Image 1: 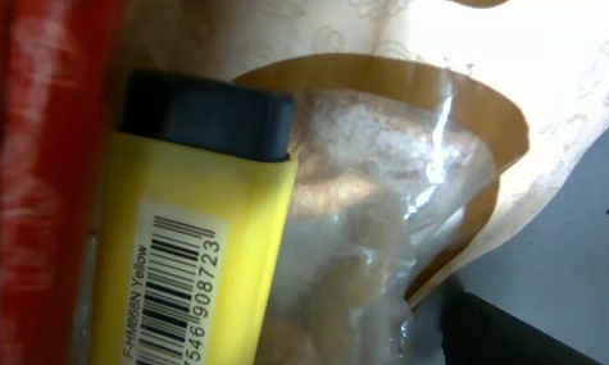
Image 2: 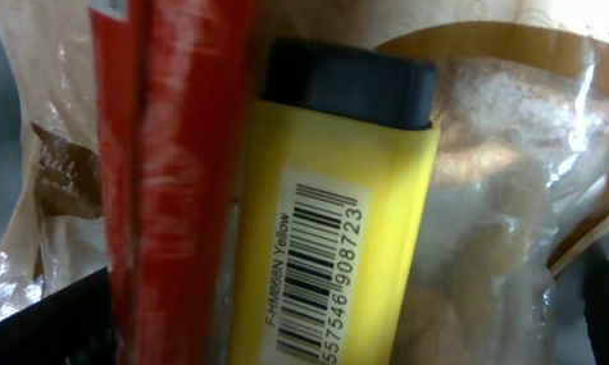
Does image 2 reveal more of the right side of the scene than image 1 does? no
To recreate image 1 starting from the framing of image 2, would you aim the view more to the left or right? right
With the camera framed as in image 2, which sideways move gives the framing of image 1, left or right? right
